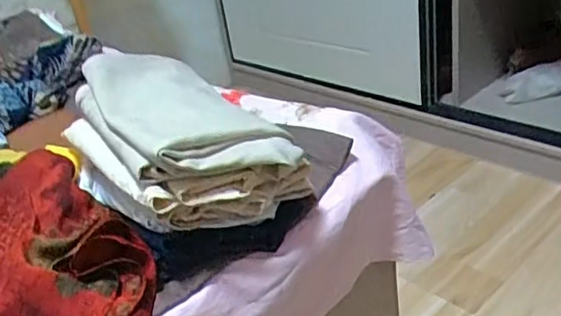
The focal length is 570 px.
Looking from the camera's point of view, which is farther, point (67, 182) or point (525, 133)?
point (525, 133)

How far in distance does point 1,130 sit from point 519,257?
1076mm

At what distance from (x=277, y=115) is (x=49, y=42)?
605 millimetres

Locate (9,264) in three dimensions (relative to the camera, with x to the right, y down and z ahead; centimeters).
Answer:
(-25.7, 10.1, 53.8)

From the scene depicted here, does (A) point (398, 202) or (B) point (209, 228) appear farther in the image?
(A) point (398, 202)

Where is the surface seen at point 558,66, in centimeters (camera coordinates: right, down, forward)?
(81.2, -26.9, 165.8)

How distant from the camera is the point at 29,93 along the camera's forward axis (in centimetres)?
101.5

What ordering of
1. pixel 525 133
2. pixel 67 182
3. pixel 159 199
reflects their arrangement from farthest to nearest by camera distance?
pixel 525 133
pixel 67 182
pixel 159 199

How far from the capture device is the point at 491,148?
1.571 m

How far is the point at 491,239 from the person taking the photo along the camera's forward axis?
1305mm

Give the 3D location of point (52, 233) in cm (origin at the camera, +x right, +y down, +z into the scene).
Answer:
(-24.4, 8.1, 60.8)

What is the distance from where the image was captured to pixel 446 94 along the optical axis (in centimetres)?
174.8

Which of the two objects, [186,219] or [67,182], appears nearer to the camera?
[186,219]

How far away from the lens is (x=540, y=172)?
1510 millimetres

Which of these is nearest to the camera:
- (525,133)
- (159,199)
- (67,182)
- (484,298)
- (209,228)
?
(159,199)

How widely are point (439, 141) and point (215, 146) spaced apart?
130.0cm

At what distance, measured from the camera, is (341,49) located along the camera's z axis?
1.874 m

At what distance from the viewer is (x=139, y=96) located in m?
0.625

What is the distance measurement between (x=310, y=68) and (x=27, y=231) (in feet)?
5.137

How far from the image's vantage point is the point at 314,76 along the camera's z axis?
6.766 ft

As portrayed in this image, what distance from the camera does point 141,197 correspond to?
0.522m

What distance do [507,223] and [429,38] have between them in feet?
1.725

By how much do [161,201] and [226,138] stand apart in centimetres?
8.7
